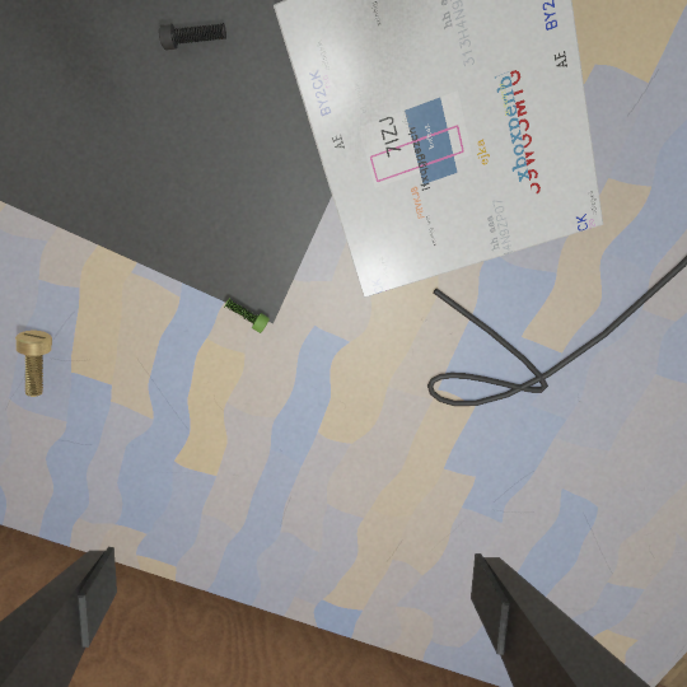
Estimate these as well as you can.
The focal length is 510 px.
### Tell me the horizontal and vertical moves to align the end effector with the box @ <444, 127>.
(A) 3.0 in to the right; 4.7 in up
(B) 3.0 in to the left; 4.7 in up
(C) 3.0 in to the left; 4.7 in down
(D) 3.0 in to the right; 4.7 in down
A

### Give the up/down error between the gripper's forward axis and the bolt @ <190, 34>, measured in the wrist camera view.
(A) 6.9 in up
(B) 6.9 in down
A

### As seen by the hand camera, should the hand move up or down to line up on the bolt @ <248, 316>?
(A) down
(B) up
B

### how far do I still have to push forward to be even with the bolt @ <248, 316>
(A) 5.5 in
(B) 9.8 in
B

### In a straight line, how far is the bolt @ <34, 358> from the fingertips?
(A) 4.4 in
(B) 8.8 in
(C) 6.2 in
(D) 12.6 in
D

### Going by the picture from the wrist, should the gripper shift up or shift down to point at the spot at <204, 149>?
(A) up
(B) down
A

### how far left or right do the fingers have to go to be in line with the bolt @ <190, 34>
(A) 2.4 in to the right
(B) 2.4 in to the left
B

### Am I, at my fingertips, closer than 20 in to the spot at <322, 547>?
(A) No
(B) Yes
B

